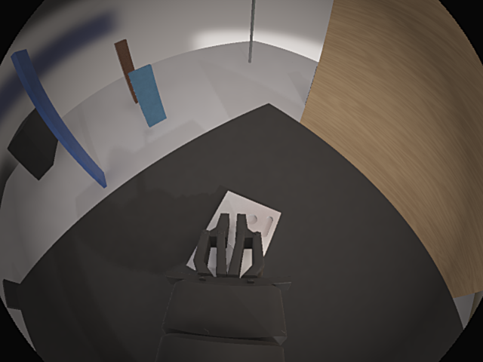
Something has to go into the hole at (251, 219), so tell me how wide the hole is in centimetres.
1.4
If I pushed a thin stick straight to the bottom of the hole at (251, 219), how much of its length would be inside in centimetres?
0.5
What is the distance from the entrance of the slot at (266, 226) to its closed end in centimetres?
0.5
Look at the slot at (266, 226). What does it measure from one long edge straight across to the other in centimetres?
0.9
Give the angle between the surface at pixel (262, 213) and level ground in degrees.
0
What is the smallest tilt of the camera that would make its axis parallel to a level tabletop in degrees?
58
